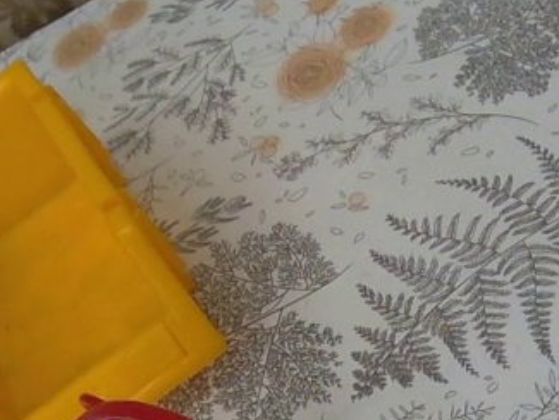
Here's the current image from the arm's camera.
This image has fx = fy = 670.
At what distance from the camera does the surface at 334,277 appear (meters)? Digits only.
0.313
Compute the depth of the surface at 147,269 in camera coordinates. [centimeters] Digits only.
27.1
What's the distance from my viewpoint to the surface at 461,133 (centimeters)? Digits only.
33.1
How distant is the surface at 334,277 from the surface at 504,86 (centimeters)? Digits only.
12.9
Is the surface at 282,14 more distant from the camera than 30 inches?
No.
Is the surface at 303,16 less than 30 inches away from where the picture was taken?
Yes.
